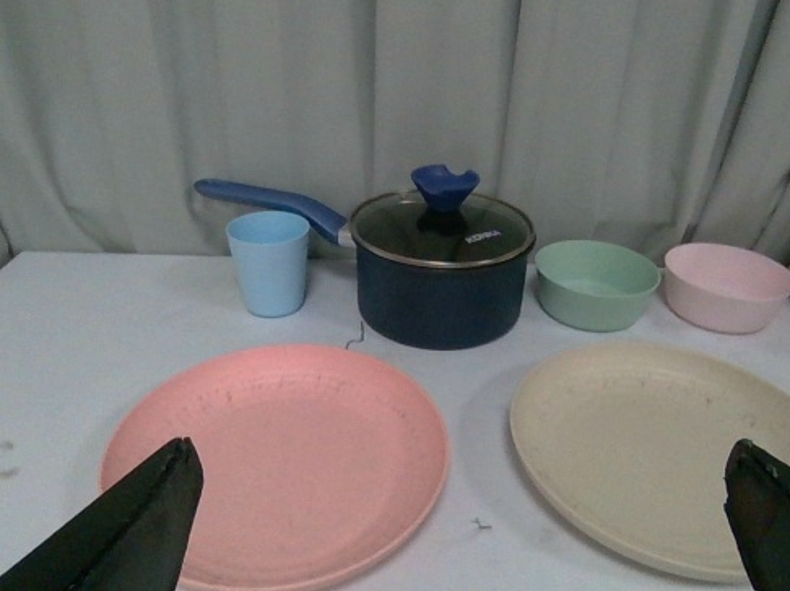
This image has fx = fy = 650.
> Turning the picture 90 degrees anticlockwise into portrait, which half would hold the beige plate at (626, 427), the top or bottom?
Top.
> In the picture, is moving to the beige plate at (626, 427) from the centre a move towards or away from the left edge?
Away from.
